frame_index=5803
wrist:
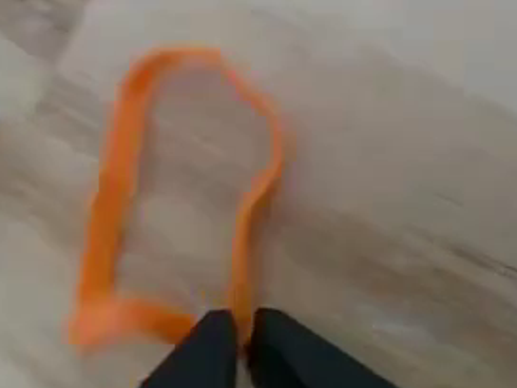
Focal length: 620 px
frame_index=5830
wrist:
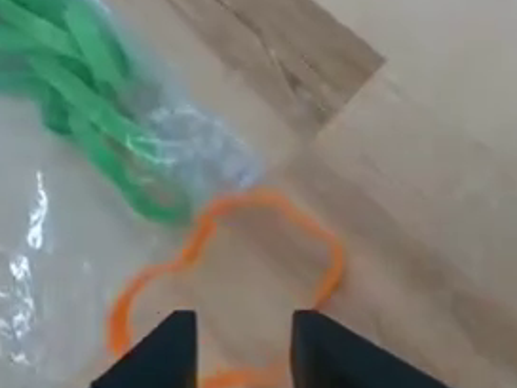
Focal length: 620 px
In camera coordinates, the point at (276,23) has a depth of 177mm.
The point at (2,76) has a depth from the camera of 197mm.
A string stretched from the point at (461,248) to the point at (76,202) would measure 109mm.
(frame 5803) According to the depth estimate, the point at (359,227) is 98mm from the camera.
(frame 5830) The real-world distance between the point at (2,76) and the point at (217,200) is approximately 86mm.
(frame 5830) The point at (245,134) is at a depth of 174mm.
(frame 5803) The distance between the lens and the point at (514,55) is 95mm.
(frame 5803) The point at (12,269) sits 111mm from the camera.
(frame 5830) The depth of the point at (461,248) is 153mm.
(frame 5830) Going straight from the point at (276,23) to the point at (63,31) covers 64mm.
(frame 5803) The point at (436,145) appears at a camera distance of 97mm.
